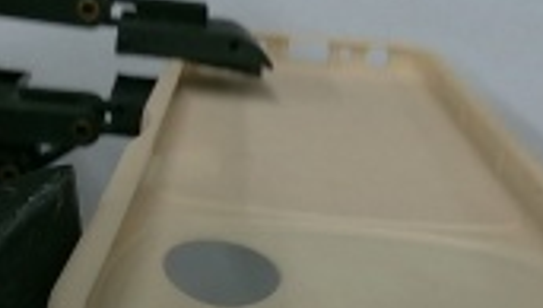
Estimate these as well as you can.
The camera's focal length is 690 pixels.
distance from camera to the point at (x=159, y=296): 9cm
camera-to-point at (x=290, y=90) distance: 20cm
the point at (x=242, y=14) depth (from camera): 30cm
